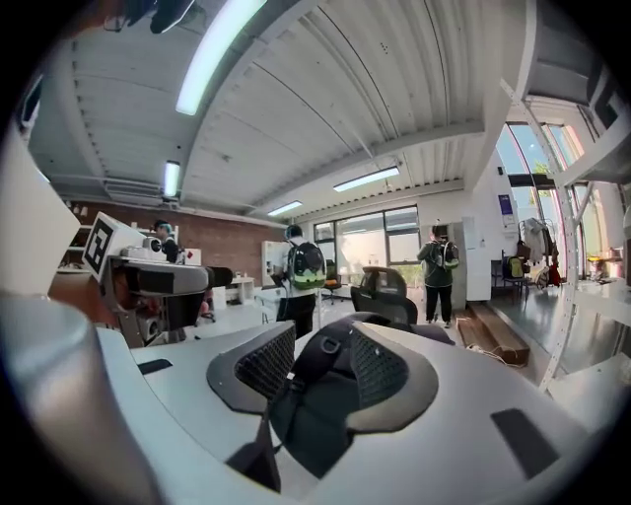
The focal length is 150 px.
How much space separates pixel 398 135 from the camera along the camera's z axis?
1.694 m

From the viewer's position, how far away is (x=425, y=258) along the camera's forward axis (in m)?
2.149

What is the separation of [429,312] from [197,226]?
563.3cm

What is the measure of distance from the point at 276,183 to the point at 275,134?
1.472 m

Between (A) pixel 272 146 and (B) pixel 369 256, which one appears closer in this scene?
(A) pixel 272 146

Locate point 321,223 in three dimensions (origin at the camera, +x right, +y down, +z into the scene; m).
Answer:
(-0.052, -0.971, 5.131)

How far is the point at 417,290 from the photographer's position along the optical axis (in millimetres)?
3291

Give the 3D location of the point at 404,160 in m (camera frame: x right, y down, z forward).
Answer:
(1.474, -1.654, 2.264)

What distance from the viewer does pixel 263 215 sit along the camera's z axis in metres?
4.763

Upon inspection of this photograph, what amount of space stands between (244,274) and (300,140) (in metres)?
4.037

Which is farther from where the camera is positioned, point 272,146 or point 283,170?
point 283,170

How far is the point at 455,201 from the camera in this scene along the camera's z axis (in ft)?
8.724

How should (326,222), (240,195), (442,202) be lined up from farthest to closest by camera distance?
1. (326,222)
2. (240,195)
3. (442,202)

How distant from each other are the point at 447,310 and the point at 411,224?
235.1 centimetres

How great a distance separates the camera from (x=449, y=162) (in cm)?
207.1

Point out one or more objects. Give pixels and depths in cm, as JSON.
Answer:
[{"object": "strap", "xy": [317, 347], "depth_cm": 27.2}, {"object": "black office chair", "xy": [385, 289], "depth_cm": 73.5}]

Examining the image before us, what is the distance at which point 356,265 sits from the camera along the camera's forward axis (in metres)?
4.502

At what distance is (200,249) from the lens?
3.408 meters
